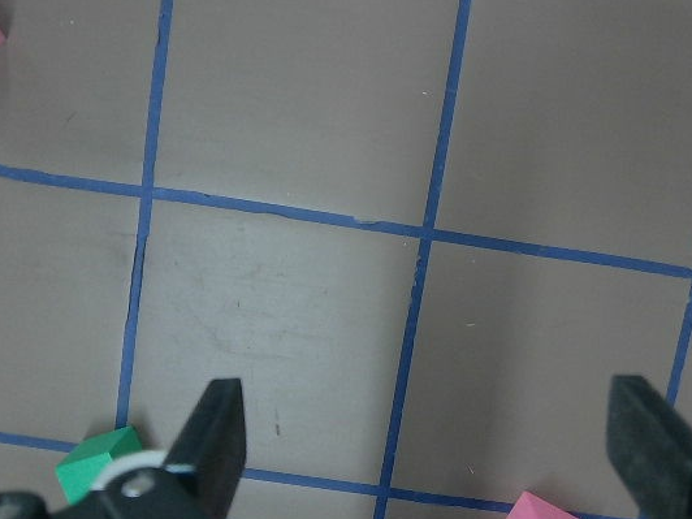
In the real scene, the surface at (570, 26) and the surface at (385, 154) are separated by 18.2 cm, point to point.
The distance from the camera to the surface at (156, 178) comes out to 51.3 cm.
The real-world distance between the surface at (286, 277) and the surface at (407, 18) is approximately 23.5 cm.
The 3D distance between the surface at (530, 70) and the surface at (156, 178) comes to 32.0 cm.
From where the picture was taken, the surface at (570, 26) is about 47.9 cm away.
